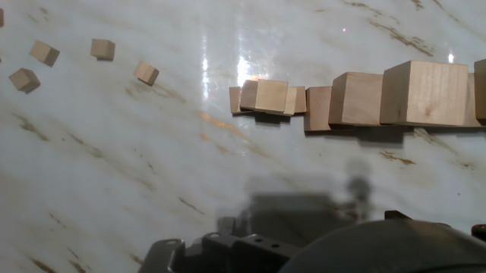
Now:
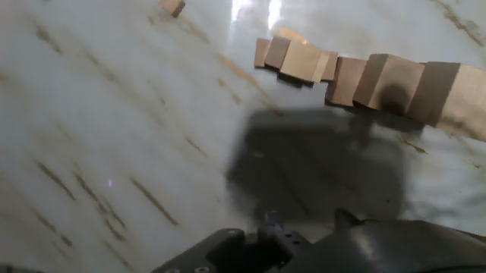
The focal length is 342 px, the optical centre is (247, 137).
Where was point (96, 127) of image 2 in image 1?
[88, 206]
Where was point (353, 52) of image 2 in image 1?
[318, 84]
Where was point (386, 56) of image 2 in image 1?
[346, 74]
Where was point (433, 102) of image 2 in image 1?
[399, 101]
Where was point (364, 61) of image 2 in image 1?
[329, 87]
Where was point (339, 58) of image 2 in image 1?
[306, 90]
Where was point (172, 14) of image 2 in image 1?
[148, 83]
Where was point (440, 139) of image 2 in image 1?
[422, 147]
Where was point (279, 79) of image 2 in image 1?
[257, 122]
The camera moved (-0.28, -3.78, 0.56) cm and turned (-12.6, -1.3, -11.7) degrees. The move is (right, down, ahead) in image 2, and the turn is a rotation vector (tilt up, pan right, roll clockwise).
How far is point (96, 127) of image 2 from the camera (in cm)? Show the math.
Match in image 1: (88, 206)
Lens distortion: small
With the camera's turn undone = (88, 206) rotated by (12.6, 1.3, 11.7) degrees = (96, 98)
Shift in y = 98 - 127 = -29 px
Pixels from centre = 98 - 137 = -39 px
Depth = (focal length * move down - pixels from centre * move ahead) / shift = (342 * (-3.78) - (-39) * 0.56) / (-29) = (-1292.76 - (-21.84)) / (-29) = -1270.92 / (-29) = 43.8 cm
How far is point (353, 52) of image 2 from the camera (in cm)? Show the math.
Match in image 1: (318, 84)
Lens distortion: small
With the camera's turn undone = (318, 84) rotated by (12.6, 1.3, 11.7) degrees = (348, 21)
Shift in y = 21 - 52 = -31 px
Pixels from centre = 21 - 137 = -116 px
Depth = (focal length * move down - pixels from centre * move ahead) / shift = (342 * (-3.78) - (-116) * 0.56) / (-31) = (-1292.76 - (-64.96)) / (-31) = -1227.8 / (-31) = 39.6 cm
